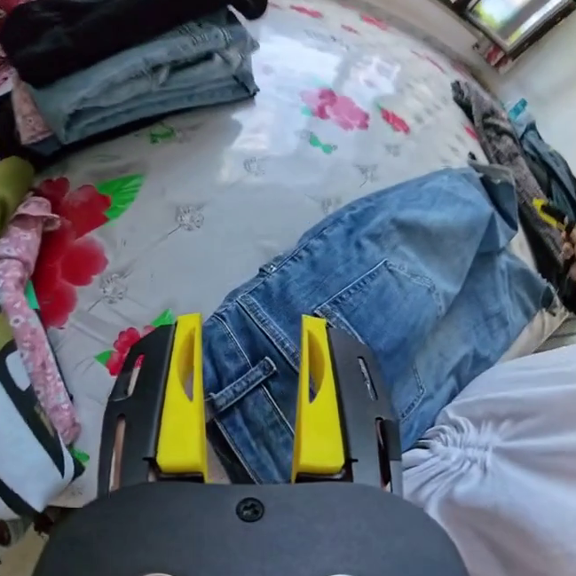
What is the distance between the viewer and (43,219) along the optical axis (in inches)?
7.68

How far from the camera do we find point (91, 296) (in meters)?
0.221

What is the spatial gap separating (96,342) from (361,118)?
1.980ft

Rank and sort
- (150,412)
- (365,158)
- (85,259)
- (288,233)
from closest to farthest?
1. (150,412)
2. (85,259)
3. (288,233)
4. (365,158)

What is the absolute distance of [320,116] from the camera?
416 millimetres

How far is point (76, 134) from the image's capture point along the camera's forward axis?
0.210 m

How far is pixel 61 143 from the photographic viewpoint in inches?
8.12

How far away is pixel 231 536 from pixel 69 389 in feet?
0.890

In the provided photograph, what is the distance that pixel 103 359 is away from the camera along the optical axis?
209 millimetres

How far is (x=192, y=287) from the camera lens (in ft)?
0.863

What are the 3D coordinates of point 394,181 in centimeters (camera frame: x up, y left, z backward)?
(19.7, -19.8, -42.4)

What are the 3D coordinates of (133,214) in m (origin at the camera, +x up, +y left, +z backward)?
(0.095, 0.183, -0.260)

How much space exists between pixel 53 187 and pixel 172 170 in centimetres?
17.5

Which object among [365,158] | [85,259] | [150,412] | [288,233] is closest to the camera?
[150,412]

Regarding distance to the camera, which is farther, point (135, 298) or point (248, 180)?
point (248, 180)

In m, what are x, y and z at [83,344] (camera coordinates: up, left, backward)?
(-0.056, 0.219, -0.205)

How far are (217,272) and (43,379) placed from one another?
0.221 metres

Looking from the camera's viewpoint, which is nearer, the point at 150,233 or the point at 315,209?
the point at 150,233

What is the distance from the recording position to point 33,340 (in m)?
0.151

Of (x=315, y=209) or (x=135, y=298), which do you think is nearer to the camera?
(x=135, y=298)

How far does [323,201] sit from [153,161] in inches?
9.65

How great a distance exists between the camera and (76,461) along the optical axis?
0.131 meters

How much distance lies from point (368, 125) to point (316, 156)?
197 millimetres
